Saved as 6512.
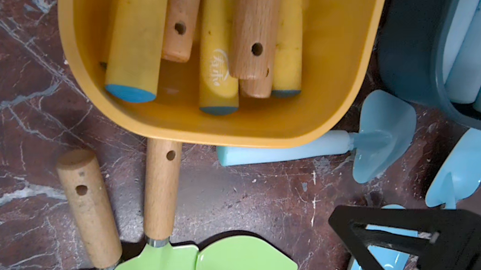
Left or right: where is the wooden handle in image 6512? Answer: Left
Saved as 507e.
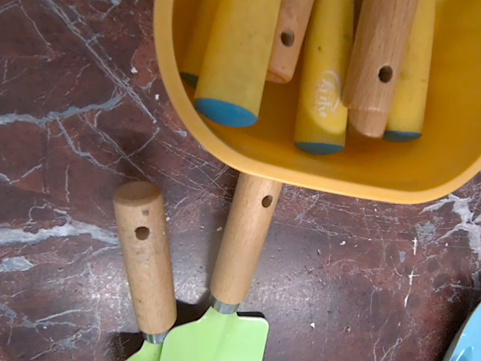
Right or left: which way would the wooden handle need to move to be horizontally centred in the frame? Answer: Right
